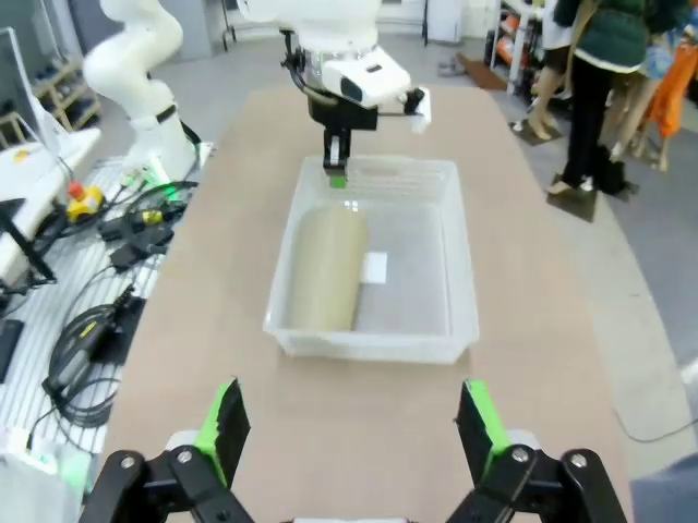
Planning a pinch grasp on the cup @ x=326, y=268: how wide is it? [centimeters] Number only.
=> 7.4
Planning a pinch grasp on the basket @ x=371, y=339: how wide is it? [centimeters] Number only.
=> 21.5
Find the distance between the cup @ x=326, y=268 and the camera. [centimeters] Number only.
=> 41.7
